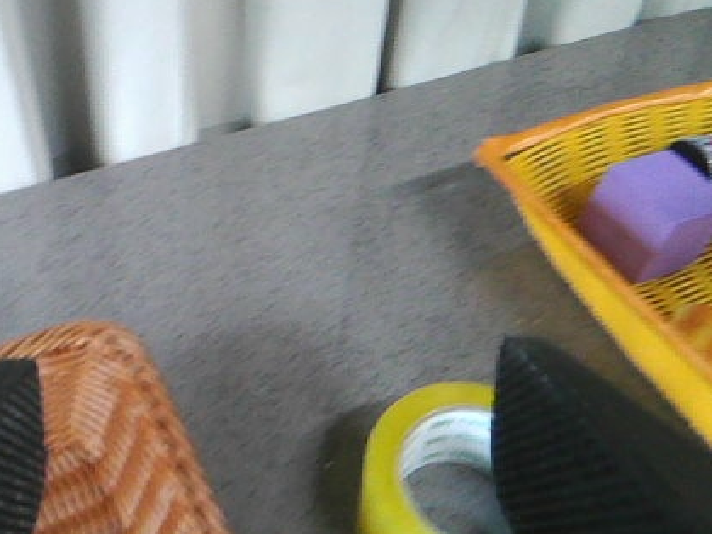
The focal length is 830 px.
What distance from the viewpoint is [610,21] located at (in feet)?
2.596

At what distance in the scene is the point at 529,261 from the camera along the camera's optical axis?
610mm

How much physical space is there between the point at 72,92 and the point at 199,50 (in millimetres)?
105

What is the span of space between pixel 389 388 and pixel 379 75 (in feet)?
1.072

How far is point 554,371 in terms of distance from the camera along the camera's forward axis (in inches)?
3.99

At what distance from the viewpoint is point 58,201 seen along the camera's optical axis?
0.613 m

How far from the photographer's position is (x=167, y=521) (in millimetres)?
396

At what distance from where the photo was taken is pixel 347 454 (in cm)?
48.5

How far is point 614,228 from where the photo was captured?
602mm

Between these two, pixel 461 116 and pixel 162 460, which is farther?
pixel 461 116

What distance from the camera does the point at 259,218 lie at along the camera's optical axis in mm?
624

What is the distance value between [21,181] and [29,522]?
56.6 cm

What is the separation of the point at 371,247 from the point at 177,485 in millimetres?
266

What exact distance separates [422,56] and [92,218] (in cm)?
30.9

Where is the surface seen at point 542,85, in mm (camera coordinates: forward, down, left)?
(776, -168, -172)

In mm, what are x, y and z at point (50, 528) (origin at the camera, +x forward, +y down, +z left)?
(424, 130, 154)

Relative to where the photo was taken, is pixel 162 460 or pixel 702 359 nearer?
pixel 162 460

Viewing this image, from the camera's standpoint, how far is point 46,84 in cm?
61.0

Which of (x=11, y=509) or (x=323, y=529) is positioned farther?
(x=323, y=529)

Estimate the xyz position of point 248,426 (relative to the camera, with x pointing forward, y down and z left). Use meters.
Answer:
(0.490, 0.092, 0.062)

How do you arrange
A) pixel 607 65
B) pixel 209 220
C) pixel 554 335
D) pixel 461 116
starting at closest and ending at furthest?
pixel 554 335 < pixel 209 220 < pixel 461 116 < pixel 607 65

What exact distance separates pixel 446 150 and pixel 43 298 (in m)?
0.342

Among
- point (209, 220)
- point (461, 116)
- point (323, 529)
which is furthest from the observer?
point (461, 116)
